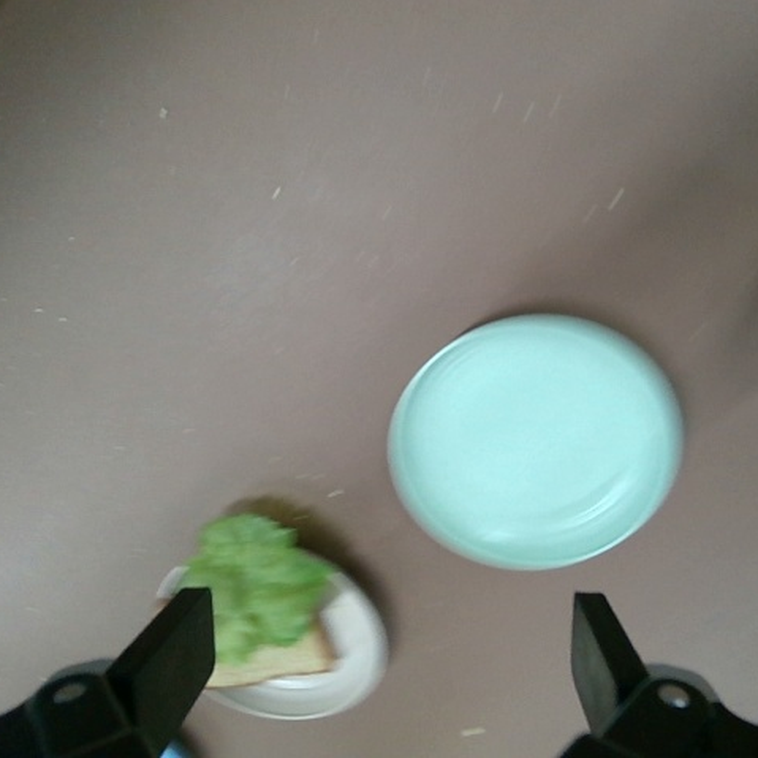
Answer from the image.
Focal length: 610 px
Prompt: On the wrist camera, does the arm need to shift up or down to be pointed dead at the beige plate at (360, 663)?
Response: down

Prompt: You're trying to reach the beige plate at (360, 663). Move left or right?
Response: left

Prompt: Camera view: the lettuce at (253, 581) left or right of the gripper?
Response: left

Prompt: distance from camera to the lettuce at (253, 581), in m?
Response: 0.494 m

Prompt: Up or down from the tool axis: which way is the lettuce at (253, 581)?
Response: down

